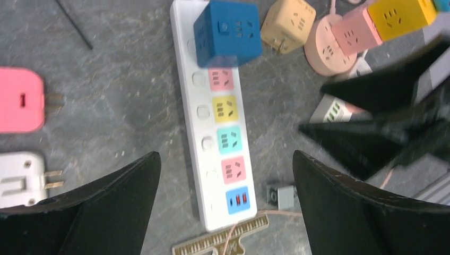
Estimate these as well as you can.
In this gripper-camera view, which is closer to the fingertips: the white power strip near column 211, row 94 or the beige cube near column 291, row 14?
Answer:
The white power strip
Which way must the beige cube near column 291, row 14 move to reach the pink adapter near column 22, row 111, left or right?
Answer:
Left
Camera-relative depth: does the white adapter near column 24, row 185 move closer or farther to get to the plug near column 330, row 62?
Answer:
Farther
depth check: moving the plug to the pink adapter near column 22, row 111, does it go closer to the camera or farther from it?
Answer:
Closer
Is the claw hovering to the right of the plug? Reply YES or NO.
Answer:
NO
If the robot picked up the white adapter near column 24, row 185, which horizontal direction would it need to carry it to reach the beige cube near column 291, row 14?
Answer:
Right
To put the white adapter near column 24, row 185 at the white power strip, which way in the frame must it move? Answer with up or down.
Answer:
Up
